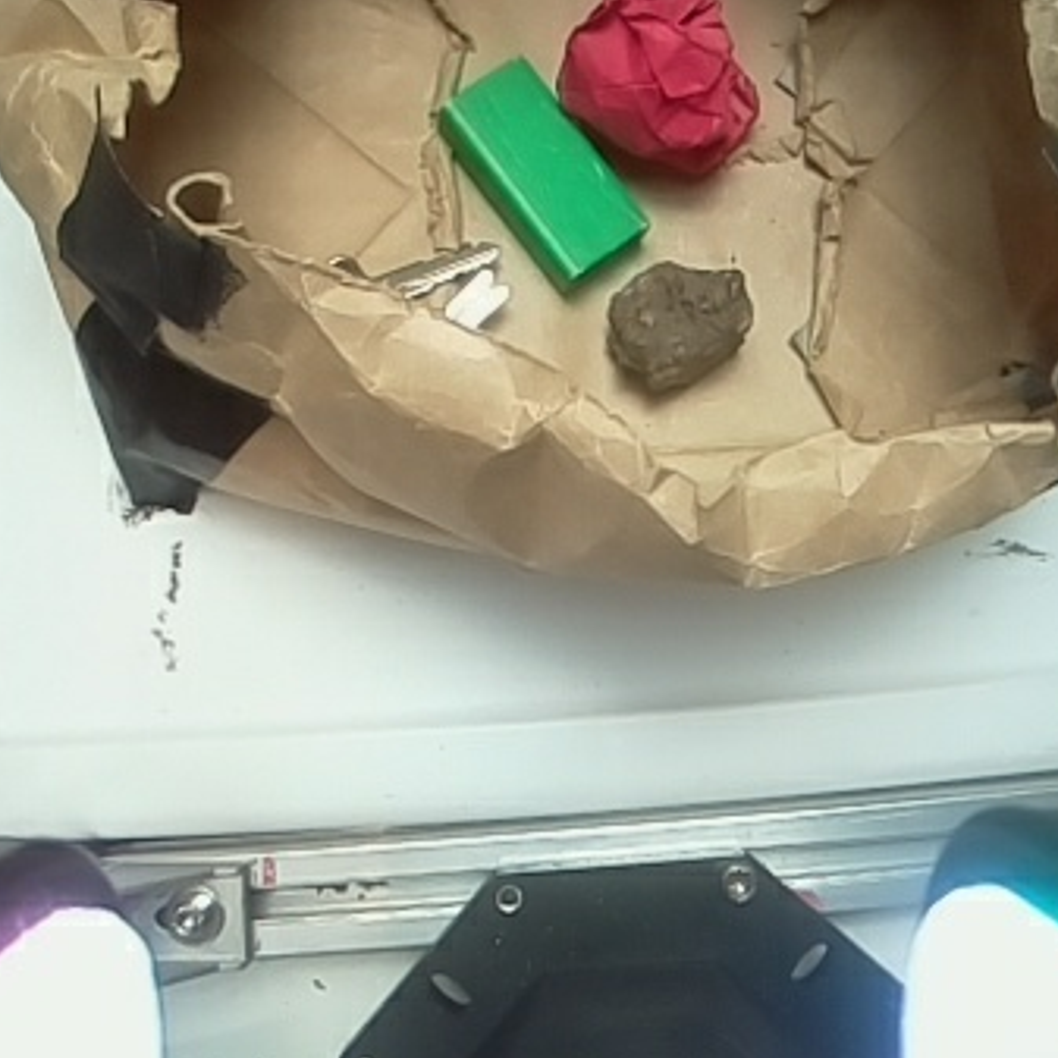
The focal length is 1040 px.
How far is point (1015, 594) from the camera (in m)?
0.282
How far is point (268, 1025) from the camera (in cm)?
27.9
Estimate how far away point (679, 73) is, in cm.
25.6
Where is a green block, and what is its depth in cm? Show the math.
Location: (507, 130)
Edges: (474, 86), (608, 260)
Span in pixels = sqrt((608 - 474)^2 + (260 - 86)^2) = 220 px
Real span: about 6.1 cm
Distance from the camera = focal length * real span / span in pixels = 1040 * 6.1 / 220 = 28.8 cm
